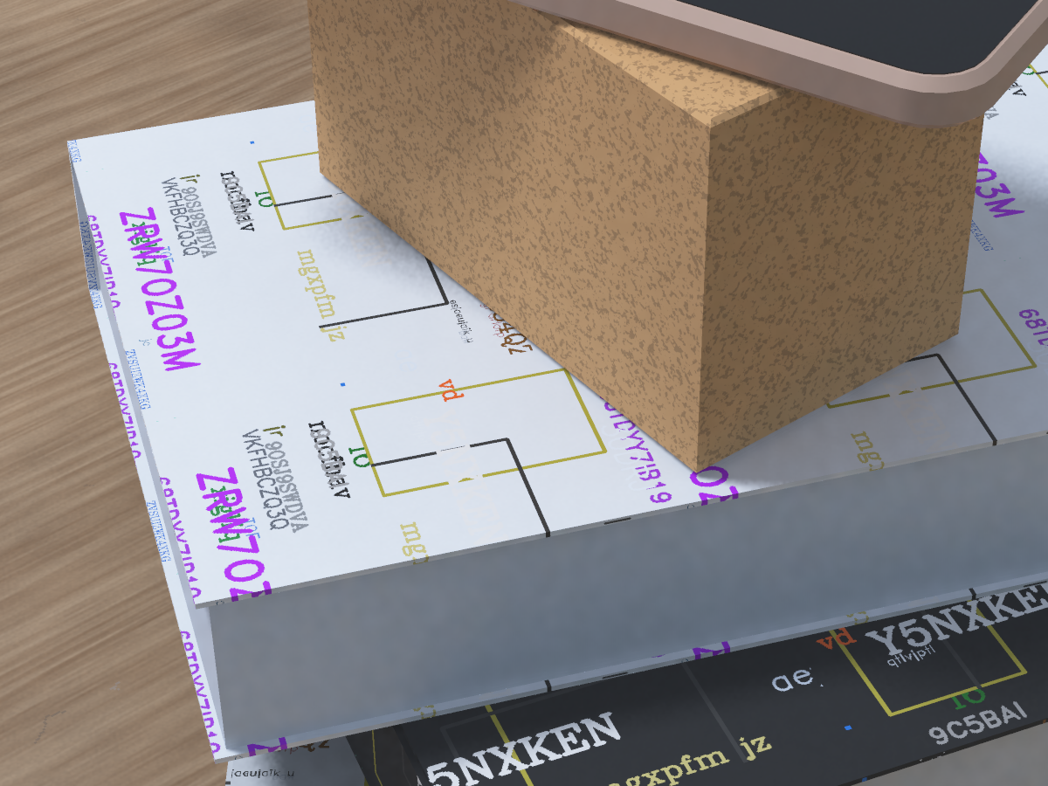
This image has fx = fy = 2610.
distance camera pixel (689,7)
Around 35.4 cm

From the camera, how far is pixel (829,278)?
Around 38.1 cm

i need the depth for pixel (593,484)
Around 38.5 cm

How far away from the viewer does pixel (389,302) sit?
Around 42.0 cm

